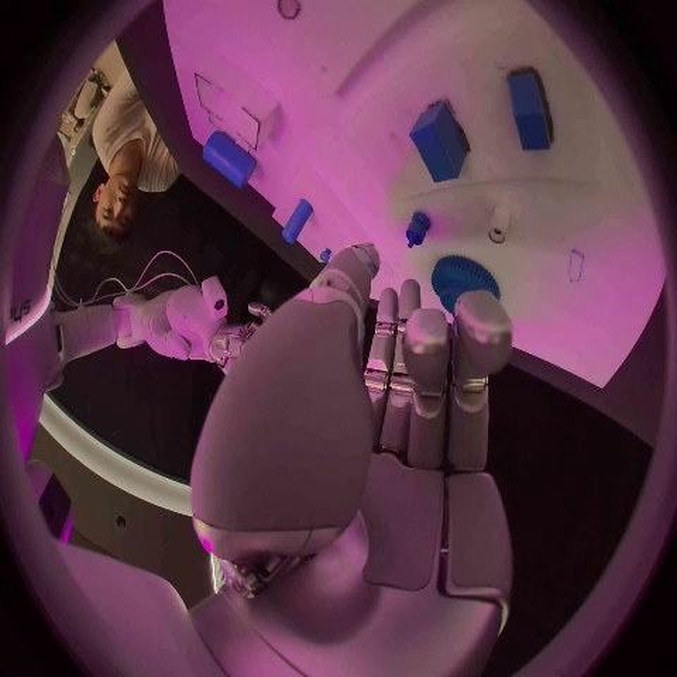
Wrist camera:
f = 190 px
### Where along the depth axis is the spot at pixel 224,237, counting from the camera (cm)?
67.0 cm or so.

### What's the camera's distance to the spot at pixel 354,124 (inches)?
3.3 in or so.

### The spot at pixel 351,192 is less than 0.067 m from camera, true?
Nope

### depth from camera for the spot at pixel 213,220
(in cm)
I'd estimate 62.9 cm.

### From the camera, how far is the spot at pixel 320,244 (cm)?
The camera is 25.2 cm from the spot at pixel 320,244.

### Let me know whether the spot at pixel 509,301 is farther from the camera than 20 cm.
Nope

